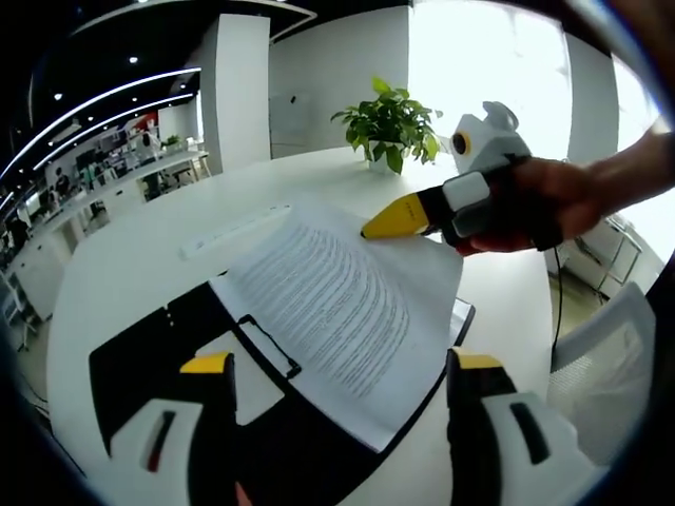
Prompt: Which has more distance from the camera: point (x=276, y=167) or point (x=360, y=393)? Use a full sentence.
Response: As for point (x=360, y=393) and point (x=276, y=167), the farther away is point (x=276, y=167).

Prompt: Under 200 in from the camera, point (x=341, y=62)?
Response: yep

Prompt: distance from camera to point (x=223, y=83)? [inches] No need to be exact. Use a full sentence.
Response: The depth of point (x=223, y=83) is 68 in.

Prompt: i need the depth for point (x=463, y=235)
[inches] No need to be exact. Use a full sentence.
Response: Seen from the camera, point (x=463, y=235) lies at a depth of 6 in.

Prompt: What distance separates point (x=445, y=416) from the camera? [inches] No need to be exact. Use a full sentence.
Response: Point (x=445, y=416) sits 6 in from the camera.

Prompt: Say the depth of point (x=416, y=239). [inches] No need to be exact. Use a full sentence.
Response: Seen from the camera, point (x=416, y=239) lies at a depth of 7 in.

